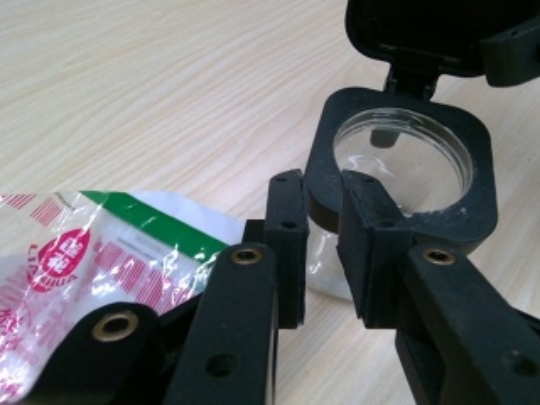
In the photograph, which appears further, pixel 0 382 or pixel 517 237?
pixel 517 237

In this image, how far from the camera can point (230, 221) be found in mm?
154

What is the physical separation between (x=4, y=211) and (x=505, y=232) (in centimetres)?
26.2

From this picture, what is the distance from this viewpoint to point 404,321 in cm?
7.5

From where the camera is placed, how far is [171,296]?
142 mm

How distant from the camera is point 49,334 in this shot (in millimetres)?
147

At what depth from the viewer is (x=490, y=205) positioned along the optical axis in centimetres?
13.0

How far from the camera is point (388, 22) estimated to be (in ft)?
0.516

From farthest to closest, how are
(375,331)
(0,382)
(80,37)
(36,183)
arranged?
(80,37)
(36,183)
(375,331)
(0,382)

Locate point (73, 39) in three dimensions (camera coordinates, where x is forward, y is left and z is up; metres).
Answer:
(0.332, 0.171, 0.142)

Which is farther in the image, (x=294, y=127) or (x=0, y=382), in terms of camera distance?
(x=294, y=127)

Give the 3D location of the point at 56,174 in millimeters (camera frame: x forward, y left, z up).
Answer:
(245, 137, 18)

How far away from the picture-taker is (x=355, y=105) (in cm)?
16.2

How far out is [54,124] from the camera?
0.271m

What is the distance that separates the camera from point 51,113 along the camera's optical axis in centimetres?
27.7

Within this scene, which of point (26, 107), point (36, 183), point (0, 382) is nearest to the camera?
point (0, 382)

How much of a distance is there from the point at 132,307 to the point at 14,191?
8.70 inches

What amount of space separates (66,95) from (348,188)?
274mm

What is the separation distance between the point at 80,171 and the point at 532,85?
1.204 ft

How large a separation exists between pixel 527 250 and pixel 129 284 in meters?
0.222

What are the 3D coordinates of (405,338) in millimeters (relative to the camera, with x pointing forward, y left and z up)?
(73, -28, -28)

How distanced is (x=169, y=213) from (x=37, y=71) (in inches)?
9.05

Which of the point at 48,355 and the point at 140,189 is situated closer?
the point at 48,355
